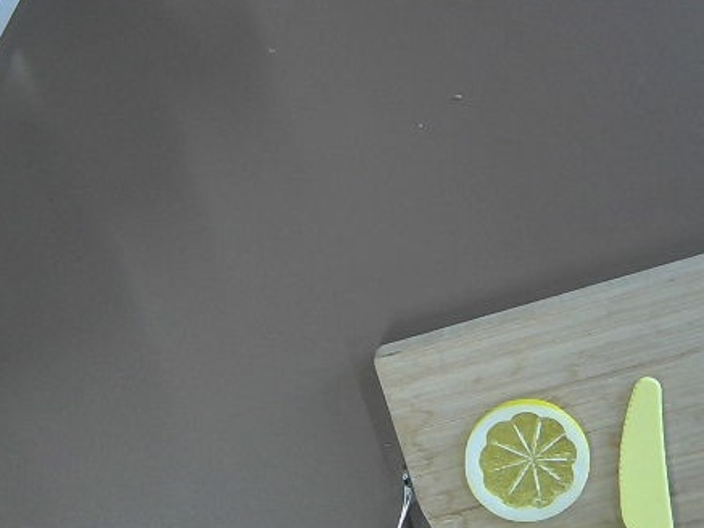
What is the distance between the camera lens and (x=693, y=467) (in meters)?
0.34

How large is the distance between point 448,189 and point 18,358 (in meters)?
0.23

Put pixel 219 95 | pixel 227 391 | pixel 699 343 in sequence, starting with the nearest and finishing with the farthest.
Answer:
pixel 699 343 → pixel 219 95 → pixel 227 391

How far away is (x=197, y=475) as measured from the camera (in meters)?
0.39

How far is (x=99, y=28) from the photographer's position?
0.36m

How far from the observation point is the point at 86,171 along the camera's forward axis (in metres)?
0.37

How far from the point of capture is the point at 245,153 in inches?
14.22

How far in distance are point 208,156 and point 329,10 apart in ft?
0.30

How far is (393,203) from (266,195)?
0.202ft

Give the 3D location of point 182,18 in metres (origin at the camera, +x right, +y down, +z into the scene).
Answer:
(-0.080, -0.116, 0.354)

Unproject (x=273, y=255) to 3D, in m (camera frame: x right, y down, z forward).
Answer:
(-0.038, -0.004, 0.368)

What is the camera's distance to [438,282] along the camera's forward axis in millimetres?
360

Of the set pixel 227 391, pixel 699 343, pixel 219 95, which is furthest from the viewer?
pixel 227 391

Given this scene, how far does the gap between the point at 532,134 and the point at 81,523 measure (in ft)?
1.00

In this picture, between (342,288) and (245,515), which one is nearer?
(342,288)

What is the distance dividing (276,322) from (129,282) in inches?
2.98

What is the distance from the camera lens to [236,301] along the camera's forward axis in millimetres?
374

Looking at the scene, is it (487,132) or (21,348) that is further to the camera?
(21,348)

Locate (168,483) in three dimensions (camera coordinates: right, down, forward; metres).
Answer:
(-0.093, 0.112, 0.394)

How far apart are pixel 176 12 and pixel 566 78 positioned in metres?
0.18

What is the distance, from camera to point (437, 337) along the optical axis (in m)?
0.35

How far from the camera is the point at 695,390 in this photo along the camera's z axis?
0.34 meters

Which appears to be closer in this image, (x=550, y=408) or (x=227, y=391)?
(x=550, y=408)
